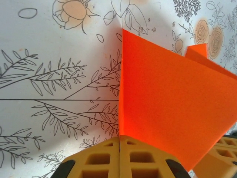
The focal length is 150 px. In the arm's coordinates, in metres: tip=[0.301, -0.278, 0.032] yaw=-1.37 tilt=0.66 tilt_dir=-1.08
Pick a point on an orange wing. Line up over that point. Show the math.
Orange wing: pixel (166, 104)
Spot straight below the gripper: (101, 129)
Gap right in the image ≈ 0.036 m
Gap up in the image ≈ 0.020 m
Image right, in the arm's axes = (cos(yaw), sin(yaw)) = (cos(-1.37), sin(-1.37)) = (0.199, -0.980)
Image up, in the arm's axes = (-sin(yaw), cos(yaw)) = (0.980, 0.199)
Move = gap right * image right + gap up * image up = 0.036 * (0.199, -0.980) + 0.020 * (0.980, 0.199) = (0.027, -0.031) m
Goal = tip + move = (0.301, -0.278) + (0.027, -0.031) = (0.328, -0.309) m
Length of the move = sqrt(0.027^2 + (-0.031)^2) = 0.041 m
Lined up before the move (within 0.02 m)? 0.041 >= 0.02, so no
